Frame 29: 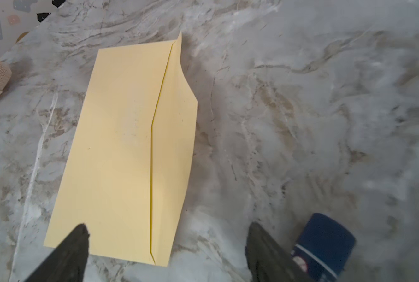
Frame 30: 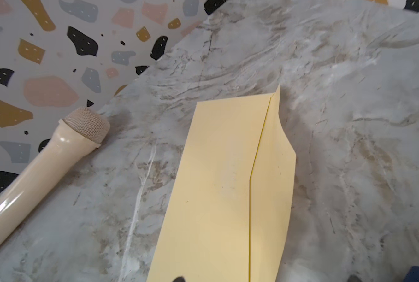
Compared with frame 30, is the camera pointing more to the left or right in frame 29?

right

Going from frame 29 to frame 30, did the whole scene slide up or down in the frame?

down

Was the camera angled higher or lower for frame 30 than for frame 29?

higher

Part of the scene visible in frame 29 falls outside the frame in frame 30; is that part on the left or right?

right

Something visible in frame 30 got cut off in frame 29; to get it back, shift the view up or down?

up

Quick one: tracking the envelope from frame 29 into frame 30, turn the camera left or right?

right

